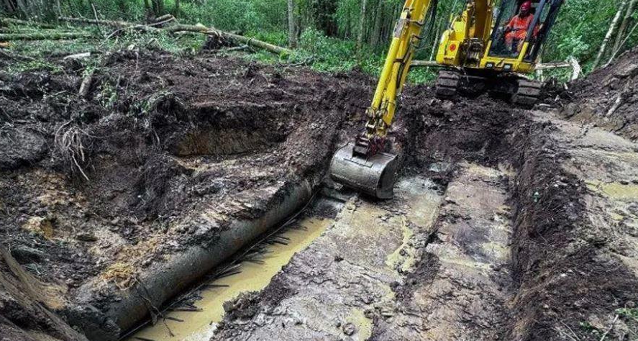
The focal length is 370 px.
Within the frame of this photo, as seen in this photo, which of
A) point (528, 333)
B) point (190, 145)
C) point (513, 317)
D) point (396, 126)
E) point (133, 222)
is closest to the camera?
point (528, 333)

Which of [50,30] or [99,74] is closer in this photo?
[99,74]

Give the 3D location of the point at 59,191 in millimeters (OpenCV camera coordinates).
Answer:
(-2971, 243, 4149)

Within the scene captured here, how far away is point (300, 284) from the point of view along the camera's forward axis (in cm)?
387

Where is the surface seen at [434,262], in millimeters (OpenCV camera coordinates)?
(1266, 1013, 4056)

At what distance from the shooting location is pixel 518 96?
807cm

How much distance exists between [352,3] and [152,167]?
12.6 metres

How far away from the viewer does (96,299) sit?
10.8 feet

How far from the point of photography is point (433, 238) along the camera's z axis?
4.56 meters

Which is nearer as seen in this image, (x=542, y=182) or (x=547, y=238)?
(x=547, y=238)

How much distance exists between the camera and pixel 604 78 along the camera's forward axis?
8.36 m

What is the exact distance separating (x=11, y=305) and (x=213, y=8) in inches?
504

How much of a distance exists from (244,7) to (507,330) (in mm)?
13427

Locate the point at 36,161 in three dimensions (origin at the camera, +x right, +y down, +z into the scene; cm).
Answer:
(-327, -10, 419)

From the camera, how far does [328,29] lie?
15583 mm

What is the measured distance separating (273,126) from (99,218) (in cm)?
303

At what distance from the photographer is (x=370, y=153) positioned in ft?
17.8

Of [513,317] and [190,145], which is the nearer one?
[513,317]

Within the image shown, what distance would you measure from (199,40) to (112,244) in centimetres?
865

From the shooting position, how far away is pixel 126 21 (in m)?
11.6

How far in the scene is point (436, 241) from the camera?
4400mm

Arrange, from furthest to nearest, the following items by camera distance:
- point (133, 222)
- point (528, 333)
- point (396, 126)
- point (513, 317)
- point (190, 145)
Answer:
point (396, 126), point (190, 145), point (133, 222), point (513, 317), point (528, 333)

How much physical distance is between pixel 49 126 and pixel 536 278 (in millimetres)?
5665
